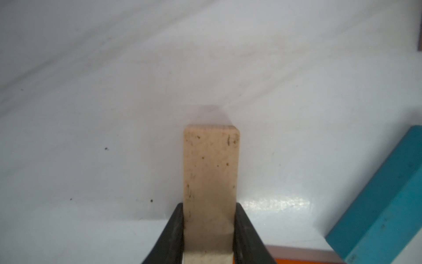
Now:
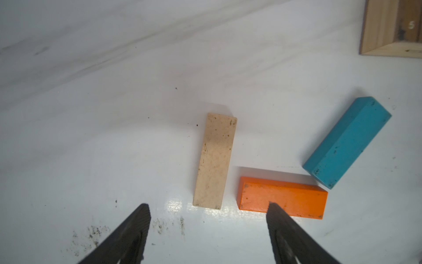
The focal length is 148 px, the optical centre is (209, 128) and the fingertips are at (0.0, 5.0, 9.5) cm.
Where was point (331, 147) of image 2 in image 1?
[376, 219]
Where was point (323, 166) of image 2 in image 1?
[363, 250]
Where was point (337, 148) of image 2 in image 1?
[386, 220]
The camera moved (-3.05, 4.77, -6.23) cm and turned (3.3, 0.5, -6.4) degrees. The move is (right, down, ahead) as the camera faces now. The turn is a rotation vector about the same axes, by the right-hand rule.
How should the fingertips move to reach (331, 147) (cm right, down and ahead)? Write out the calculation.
Same point in image 1: (376, 219)
Lens distortion: small
Corrected for the turn = (376, 219) rotated by (-3.3, -0.5, 6.4) degrees = (368, 249)
Disparity in y = 249 - 147 = 102 px
Pixels from centre = 249 - 128 = 121 px
Depth = (focal length * move down - pixels from centre * move ahead) / disparity = (148 * 4.77 - 121 * (-6.23)) / 102 = (705.96 - (-753.83)) / 102 = 1459.79 / 102 = 14.3 cm
Right of the camera = (x - centre x) * depth / focal length = (331 - 209) * 14.3 / 148 = 11.8 cm
Down from the camera = (y - centre y) * depth / focal length = (147 - 128) * 14.3 / 148 = 1.8 cm
From the fingertips = (right, down, depth) - fingertips = (11.8, 1.8, 14.3) - (0.0, 5.0, 9.5) = (11.8, -3.2, 4.8) cm
Would the fingertips close on that exact spot? no
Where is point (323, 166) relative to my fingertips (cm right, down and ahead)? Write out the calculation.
Same point in image 1: (363, 250)
Lens distortion: small
Corrected for the turn = (363, 250) rotated by (-3.3, -0.5, 6.4) degrees = (353, 281)
Disparity in y = 281 - 166 = 115 px
Pixels from centre = 281 - 128 = 153 px
Depth = (focal length * move down - pixels from centre * move ahead) / disparity = (148 * 4.77 - 153 * (-6.23)) / 115 = (705.96 - (-953.19)) / 115 = 1659.15 / 115 = 14.4 cm
Right of the camera ≈ 11.2 cm
Down from the camera ≈ 3.5 cm
From the fingertips = (right, down, depth) - fingertips = (11.2, 3.5, 14.4) - (0.0, 5.0, 9.5) = (11.2, -1.5, 4.9) cm
Would the fingertips close on that exact spot? no
